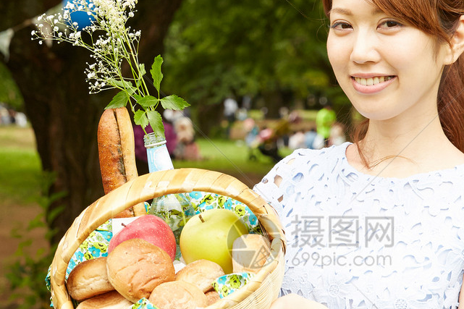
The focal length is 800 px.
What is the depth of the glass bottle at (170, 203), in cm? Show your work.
Edges: (151, 132), (183, 262)
Real span ≈ 22.8 cm
Apparent span = sqrt((183 - 151)^2 + (262 - 132)^2) = 134 px
Distance = focal length * real span / apparent span = 800 * 22.8 / 134 = 136.1 cm
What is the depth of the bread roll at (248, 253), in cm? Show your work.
Edges: (254, 233), (255, 272)
Real span ≈ 5.9 cm
Apparent span = sqrt((255 - 254)^2 + (272 - 233)^2) = 39 px
Distance = focal length * real span / apparent span = 800 * 5.9 / 39 = 121.0 cm
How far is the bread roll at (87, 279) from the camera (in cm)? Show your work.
Edges: (66, 286), (107, 273)
Real span ≈ 6.6 cm
Apparent span = sqrt((107 - 66)^2 + (286 - 273)^2) = 43 px
Distance = focal length * real span / apparent span = 800 * 6.6 / 43 = 122.8 cm
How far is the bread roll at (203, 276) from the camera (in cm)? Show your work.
Edges: (177, 272), (213, 288)
Real span ≈ 5.8 cm
Apparent span = sqrt((213 - 177)^2 + (288 - 272)^2) = 39 px
Distance = focal length * real span / apparent span = 800 * 5.8 / 39 = 119.0 cm
